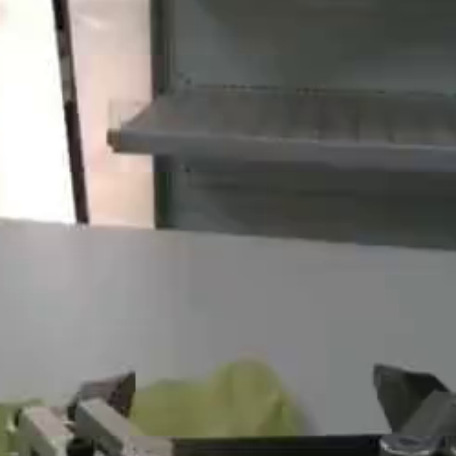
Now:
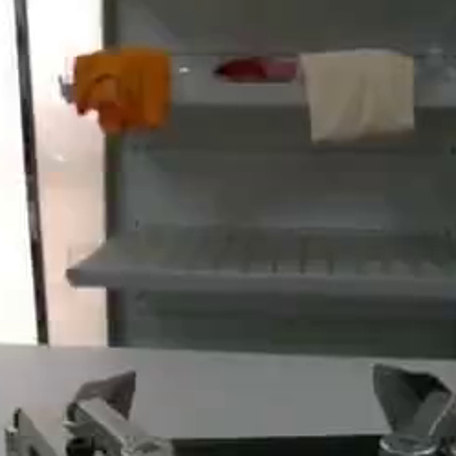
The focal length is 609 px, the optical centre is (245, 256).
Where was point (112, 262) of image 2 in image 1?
[160, 126]
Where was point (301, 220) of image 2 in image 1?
[383, 81]
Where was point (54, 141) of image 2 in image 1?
out of view
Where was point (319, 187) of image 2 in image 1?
[409, 39]
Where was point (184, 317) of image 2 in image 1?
[240, 193]
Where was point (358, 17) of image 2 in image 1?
out of view
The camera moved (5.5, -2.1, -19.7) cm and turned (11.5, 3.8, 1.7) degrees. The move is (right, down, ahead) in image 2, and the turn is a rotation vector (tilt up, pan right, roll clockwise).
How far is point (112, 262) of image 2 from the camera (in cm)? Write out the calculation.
Match in image 1: (160, 126)
Lens distortion: small
Without the rotation = (160, 126) rotated by (-11.5, -3.8, -1.7) degrees = (119, 253)
Parallax in y = 253 − 262 = -9 px, too small to triangulate
Estimated depth ≈ 129.4 cm
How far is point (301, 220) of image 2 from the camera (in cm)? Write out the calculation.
Match in image 1: (383, 81)
Lens distortion: small
Without the rotation = (383, 81) rotated by (-11.5, -3.8, -1.7) degrees = (334, 206)
Parallax in x = 334 − 301 = 33 px
Pixels from centre = 334 − 245 = 89 px
Depth = (focal length × move right − pixels from centre × move ahead) ÷ parallax = (609 × 5.5 − 89 × (-19.7)) ÷ 33 = (3349.5 − (-1753.3)) ÷ 33 = 5102.8 ÷ 33 = 154.6 cm
